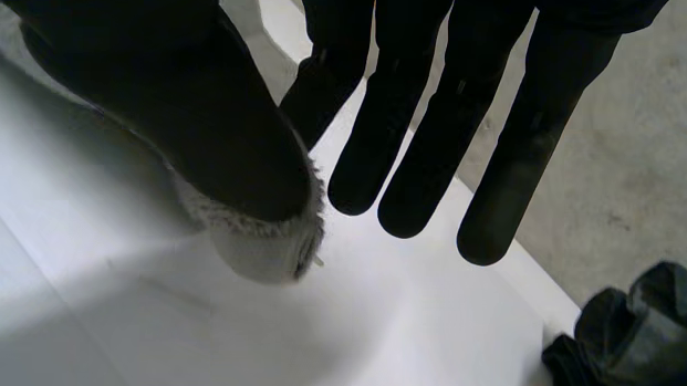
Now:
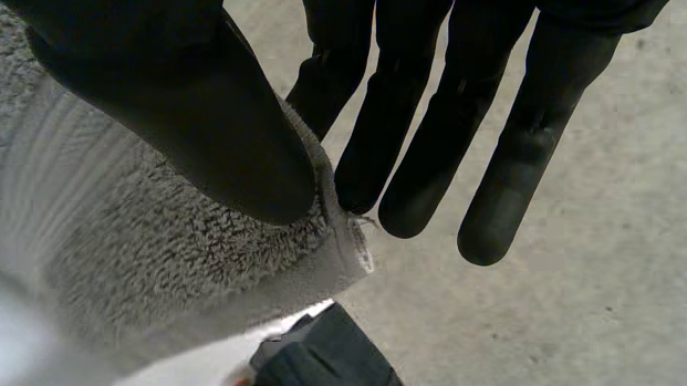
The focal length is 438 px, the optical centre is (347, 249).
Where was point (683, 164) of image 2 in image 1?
out of view
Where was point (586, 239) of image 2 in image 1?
out of view
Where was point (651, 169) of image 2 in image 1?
out of view
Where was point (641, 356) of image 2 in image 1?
out of view
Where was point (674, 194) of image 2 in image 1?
out of view
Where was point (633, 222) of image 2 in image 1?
out of view
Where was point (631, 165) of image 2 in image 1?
out of view
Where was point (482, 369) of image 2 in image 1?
out of view
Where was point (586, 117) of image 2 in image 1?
out of view
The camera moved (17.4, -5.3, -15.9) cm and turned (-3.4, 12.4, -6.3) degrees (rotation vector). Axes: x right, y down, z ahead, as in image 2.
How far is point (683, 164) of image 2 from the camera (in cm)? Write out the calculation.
In image 1: out of view, so can't triangulate
Estimated depth ≈ 56.3 cm
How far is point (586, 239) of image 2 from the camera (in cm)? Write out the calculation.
In image 1: out of view, so can't triangulate
Estimated depth ≈ 62.8 cm
